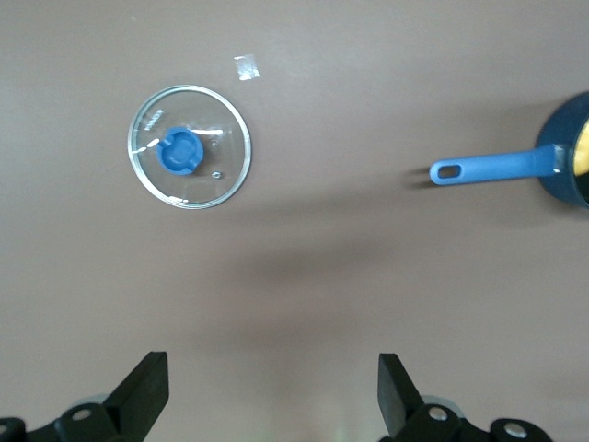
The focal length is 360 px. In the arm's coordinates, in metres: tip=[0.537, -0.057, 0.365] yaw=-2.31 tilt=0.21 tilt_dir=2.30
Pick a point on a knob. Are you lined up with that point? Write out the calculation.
Knob: pixel (179, 152)
Where the gripper would land: (295, 193)
Gap right in the image ≈ -0.147 m
Gap up in the image ≈ 0.066 m
Image right, in the arm's axes = (cos(yaw), sin(yaw)) = (cos(-2.31), sin(-2.31)) = (-0.674, -0.739)
Image up, in the arm's axes = (-sin(yaw), cos(yaw)) = (0.739, -0.674)
Move = gap right × image right + gap up × image up = -0.147 × (-0.674, -0.739) + 0.066 × (0.739, -0.674) = (0.148, 0.064) m
New position = tip + move = (0.537, -0.057) + (0.148, 0.064) = (0.685, 0.007) m
Length of the move = √(0.148² + 0.064²) = 0.161 m
Lined up (within 0.02 m)? 0.161 ≥ 0.02, so no
